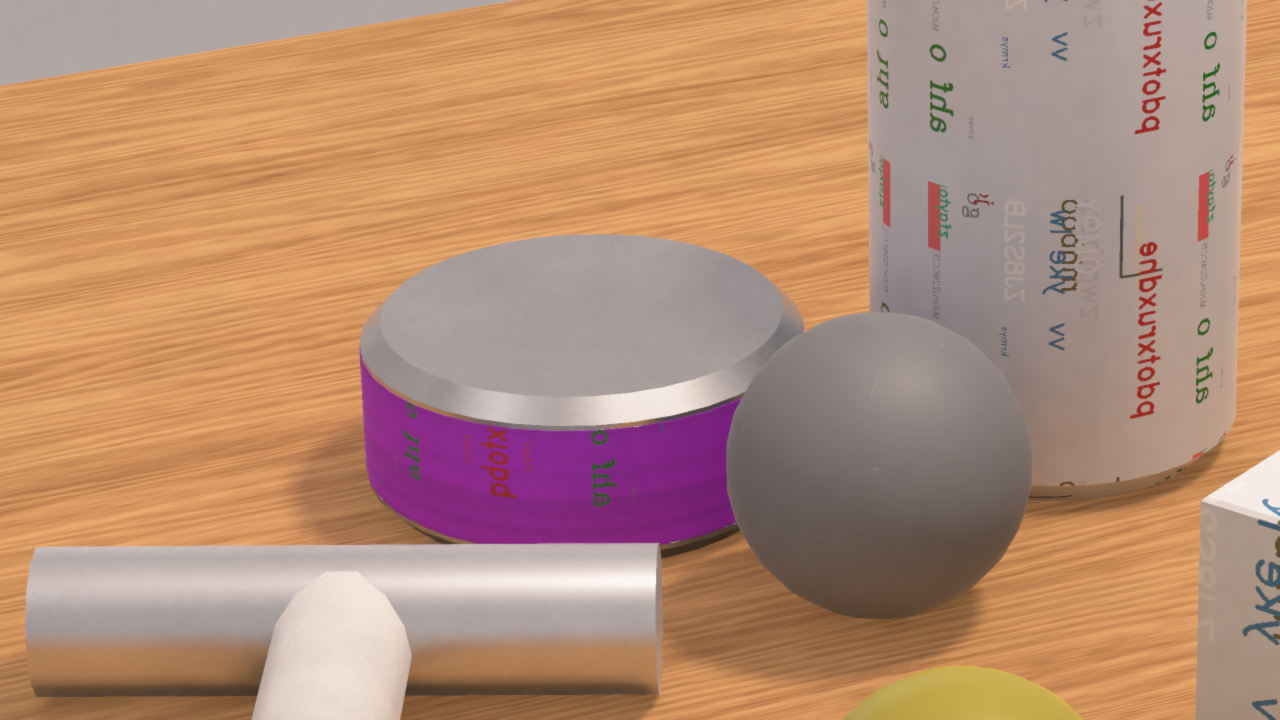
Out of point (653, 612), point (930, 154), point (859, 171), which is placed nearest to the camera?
point (653, 612)

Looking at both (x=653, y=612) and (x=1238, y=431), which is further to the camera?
(x=1238, y=431)

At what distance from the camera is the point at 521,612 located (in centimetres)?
80.5

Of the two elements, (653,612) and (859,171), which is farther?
(859,171)

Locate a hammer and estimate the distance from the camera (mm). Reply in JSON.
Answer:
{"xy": [344, 623], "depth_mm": 793}

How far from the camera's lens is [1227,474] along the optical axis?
0.89 meters

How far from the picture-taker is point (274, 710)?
769 millimetres

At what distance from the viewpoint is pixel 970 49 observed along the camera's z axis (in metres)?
0.85

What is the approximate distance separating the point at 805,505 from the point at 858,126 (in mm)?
263

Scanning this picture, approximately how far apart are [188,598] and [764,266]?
0.723 feet

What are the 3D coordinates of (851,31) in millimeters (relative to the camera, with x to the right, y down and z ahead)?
(51, -79, 1122)

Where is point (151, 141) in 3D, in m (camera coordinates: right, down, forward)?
(-0.112, -0.050, 1.069)

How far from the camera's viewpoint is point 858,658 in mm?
830

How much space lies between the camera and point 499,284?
35.41 inches

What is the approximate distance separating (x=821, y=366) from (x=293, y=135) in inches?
11.00

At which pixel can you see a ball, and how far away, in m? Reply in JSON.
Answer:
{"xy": [879, 465], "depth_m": 0.810}

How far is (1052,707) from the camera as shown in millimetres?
713

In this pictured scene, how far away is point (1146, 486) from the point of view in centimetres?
88.9

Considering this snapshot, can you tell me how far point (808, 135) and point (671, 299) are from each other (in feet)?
0.58
